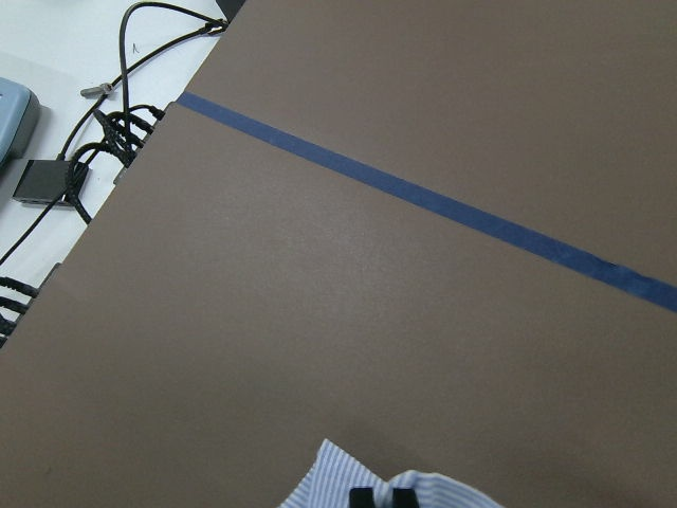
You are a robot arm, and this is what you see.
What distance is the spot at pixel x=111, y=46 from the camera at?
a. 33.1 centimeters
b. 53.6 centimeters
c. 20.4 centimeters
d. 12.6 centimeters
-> b. 53.6 centimeters
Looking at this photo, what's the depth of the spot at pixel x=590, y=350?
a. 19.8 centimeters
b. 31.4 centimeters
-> a. 19.8 centimeters
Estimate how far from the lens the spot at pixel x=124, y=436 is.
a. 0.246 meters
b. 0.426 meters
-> a. 0.246 meters
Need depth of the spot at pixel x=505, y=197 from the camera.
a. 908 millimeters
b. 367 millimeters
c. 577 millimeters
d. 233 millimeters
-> d. 233 millimeters
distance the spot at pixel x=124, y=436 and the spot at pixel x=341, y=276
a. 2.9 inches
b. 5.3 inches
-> b. 5.3 inches
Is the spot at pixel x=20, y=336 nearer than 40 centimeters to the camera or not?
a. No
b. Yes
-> b. Yes
